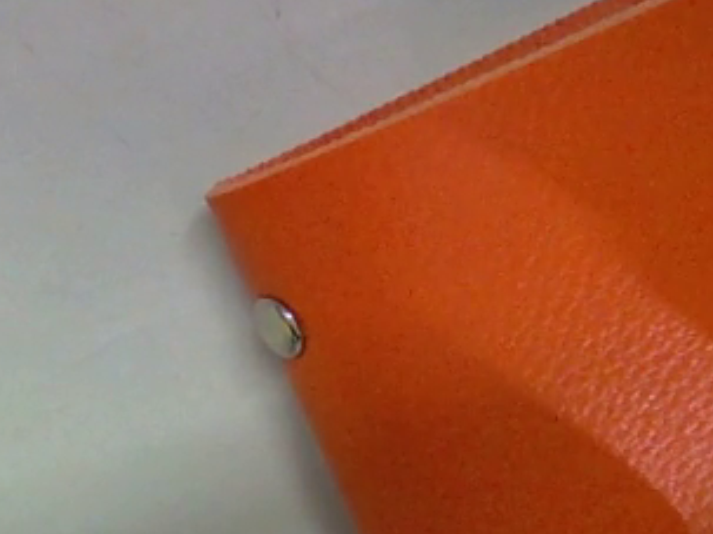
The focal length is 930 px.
how far is it the card holder @ (650, 299) to the spot at (700, 52)
I'd say 2.2 cm.
Let me know the depth of the spot at (700, 52).
8.5 cm from the camera.
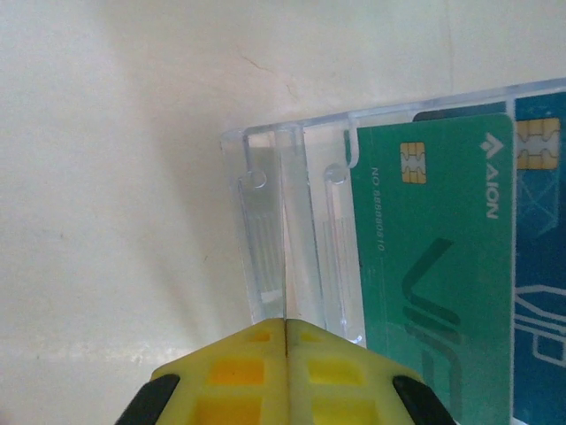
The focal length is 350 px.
how far is it the spot at (406, 368) to the spot at (84, 70)
I'd say 12.8 cm.
Let me know the depth of the spot at (84, 70).
11.4 cm from the camera.
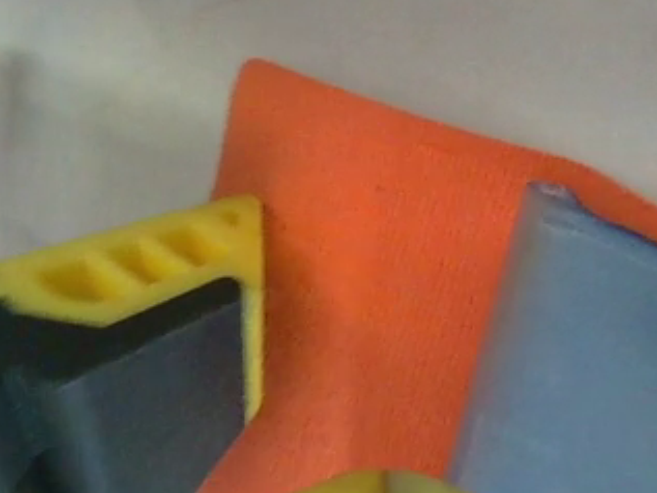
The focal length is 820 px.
how far is it the spot at (353, 483) to the holder @ (378, 284)
I'd say 7.5 cm.
Let me know the depth of the holder @ (378, 284).
16.0 cm from the camera.
